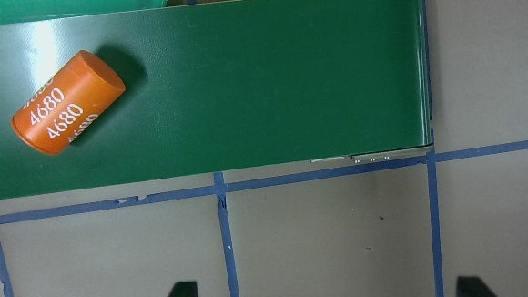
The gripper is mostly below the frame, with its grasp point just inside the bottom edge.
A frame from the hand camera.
The approach depth from the fingertips to the plain orange cylinder is about 19 cm.
To line the gripper up with the plain orange cylinder, it needs to move 18 cm left.
To face the plain orange cylinder head-on, the arm should shift in its camera frame up.
